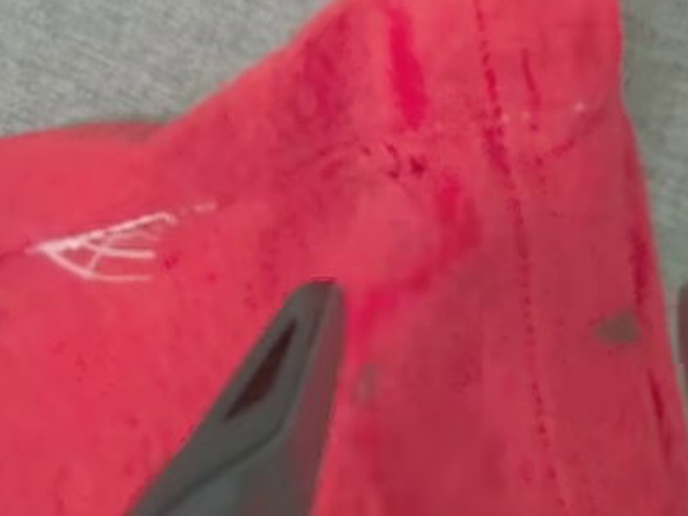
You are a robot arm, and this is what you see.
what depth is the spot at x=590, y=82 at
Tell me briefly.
Around 115 millimetres.
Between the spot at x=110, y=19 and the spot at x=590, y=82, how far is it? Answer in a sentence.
The distance is about 73 millimetres.
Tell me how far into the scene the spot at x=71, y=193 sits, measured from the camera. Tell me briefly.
Close to 136 millimetres.
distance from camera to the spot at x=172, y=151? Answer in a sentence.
It's 132 millimetres away.
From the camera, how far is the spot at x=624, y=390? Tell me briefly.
Roughly 126 millimetres from the viewpoint.
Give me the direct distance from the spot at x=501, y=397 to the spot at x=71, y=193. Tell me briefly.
Close to 72 millimetres.
